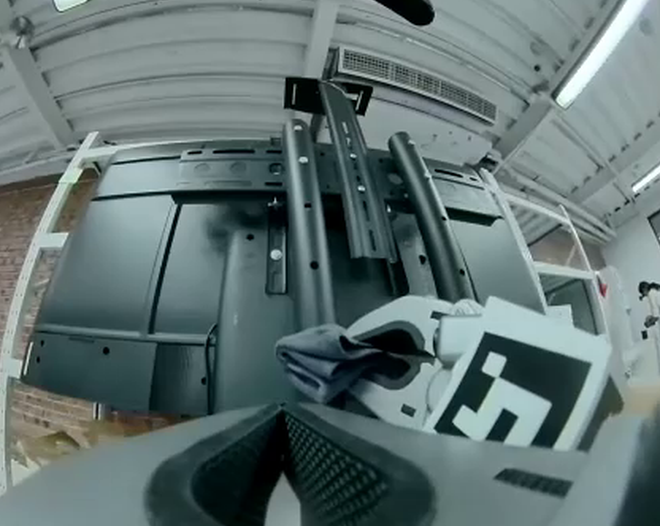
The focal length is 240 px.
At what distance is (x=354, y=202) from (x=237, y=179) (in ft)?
0.657

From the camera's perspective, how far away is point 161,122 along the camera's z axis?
146.5 centimetres

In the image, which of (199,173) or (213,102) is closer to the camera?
(199,173)

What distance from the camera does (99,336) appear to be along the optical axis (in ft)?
0.849

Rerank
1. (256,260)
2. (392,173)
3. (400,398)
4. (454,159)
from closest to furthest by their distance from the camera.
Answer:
(400,398) → (256,260) → (392,173) → (454,159)

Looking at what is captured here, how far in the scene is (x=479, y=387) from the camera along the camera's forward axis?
0.090 meters

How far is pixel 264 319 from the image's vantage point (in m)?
0.317

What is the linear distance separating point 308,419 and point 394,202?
16.06 inches

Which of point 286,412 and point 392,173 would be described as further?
point 392,173

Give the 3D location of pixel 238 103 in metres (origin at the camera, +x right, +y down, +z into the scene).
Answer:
(-0.612, -1.191, 1.518)

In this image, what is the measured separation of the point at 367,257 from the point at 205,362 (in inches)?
10.83

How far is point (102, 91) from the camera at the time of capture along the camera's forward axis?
1076 millimetres

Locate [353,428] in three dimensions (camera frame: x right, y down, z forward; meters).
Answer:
(0.011, 0.062, 0.080)

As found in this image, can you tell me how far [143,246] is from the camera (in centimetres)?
36.2

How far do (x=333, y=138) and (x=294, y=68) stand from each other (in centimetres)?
140.3

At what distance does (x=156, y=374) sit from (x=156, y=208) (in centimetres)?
34.1

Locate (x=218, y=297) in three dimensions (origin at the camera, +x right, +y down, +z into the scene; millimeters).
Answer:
(-174, 53, 345)

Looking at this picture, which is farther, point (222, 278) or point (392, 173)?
point (392, 173)

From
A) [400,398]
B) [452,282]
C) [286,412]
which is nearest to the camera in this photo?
[286,412]

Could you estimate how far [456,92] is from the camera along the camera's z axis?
4.722ft

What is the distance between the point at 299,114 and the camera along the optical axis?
156.2cm

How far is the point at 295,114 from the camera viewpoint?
5.482ft

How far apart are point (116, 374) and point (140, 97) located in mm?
2026
